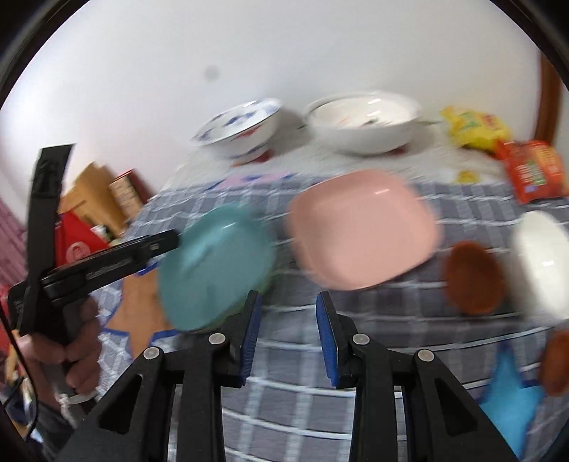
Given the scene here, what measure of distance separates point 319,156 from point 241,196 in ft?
0.49

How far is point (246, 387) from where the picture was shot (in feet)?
0.55

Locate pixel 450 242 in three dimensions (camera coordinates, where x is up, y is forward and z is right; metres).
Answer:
(0.000, 0.197, 0.181)

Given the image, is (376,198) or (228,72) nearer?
(376,198)

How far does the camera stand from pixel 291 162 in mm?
360

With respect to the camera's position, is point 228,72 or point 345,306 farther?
point 228,72

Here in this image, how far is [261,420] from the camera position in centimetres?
14.5

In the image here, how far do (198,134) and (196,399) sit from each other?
1.501ft

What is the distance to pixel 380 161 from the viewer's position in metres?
0.30

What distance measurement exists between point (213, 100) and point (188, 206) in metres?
0.29

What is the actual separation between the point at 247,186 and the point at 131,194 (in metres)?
0.61

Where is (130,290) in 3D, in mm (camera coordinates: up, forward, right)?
(-71, 256, -234)

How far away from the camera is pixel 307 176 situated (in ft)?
1.00

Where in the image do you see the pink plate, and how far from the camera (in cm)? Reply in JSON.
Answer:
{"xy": [363, 227], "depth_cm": 23.4}

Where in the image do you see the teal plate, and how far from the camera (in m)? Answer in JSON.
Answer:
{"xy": [213, 270], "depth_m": 0.249}

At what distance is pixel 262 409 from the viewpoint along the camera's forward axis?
0.15 m

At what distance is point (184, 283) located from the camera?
24.5 cm

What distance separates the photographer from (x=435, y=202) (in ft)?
0.76

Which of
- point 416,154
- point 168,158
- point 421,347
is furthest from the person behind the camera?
point 168,158
